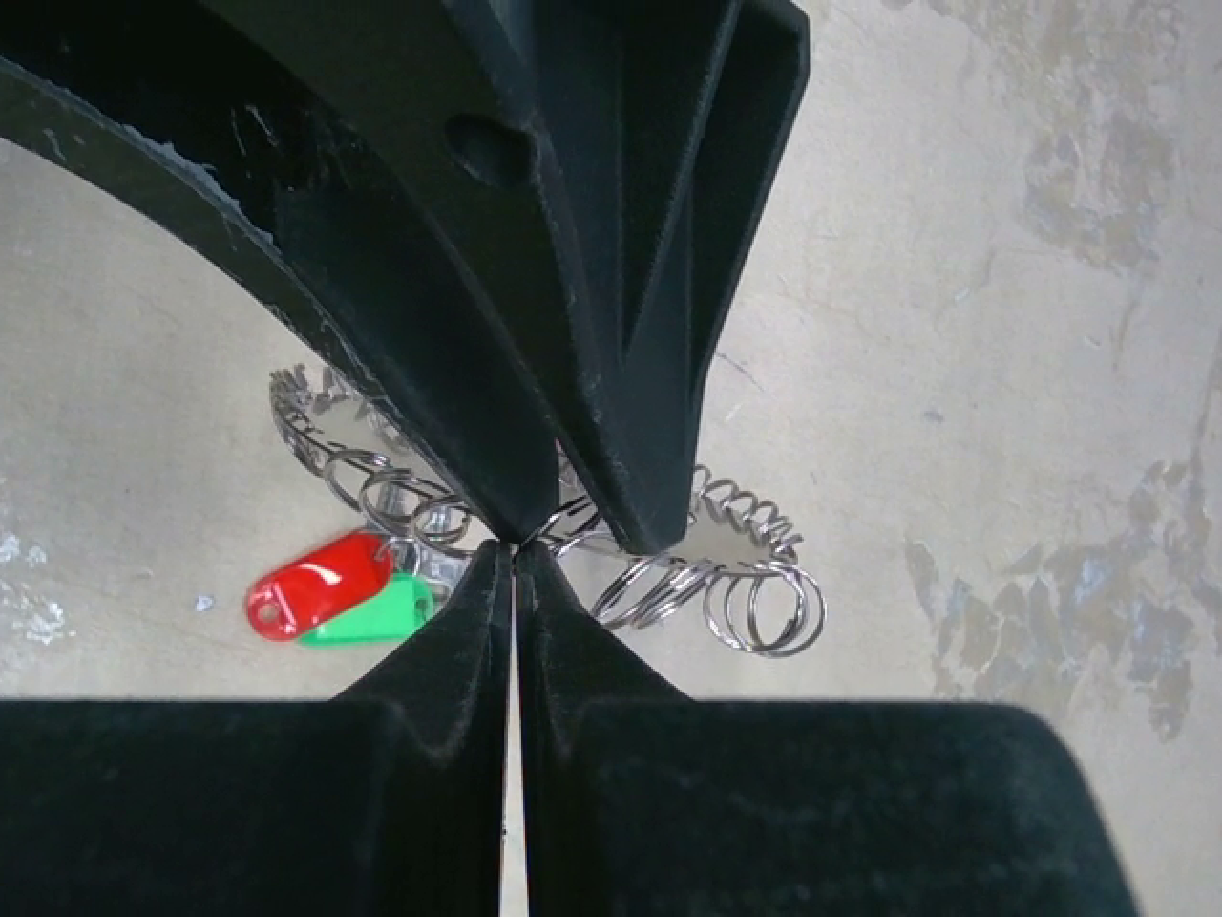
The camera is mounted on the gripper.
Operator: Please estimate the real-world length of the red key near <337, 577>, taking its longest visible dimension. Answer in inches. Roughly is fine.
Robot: The longest visible dimension of the red key near <337, 577> is 2 in.
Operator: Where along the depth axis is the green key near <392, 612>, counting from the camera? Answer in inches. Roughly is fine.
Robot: Looking through the camera, the green key near <392, 612> is about 11 in away.
